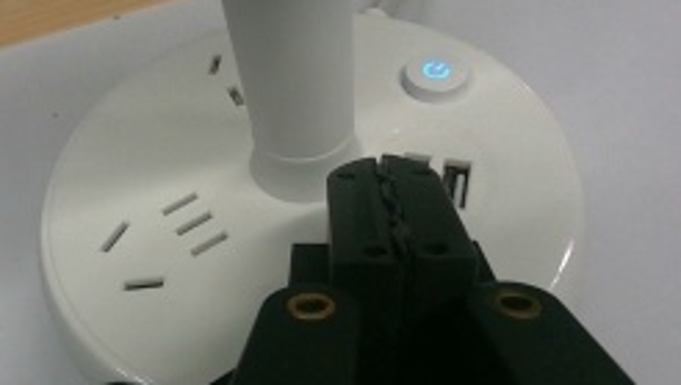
Guess how far the stem @ (289, 12) is from the lens. Report lengths in centimetres.

It's roughly 9.2cm from the lens.

camera to point (413, 245) distance pls
Report lengths in centimetres.

About 7.9cm from the camera.

is point (328, 109) more distant from the lens than point (17, 114)
Answer yes or no.

no

Roughly how much farther back than point (56, 247) is the power button @ (436, 76)? Report lengths in centimetres.

2.4cm more distance.

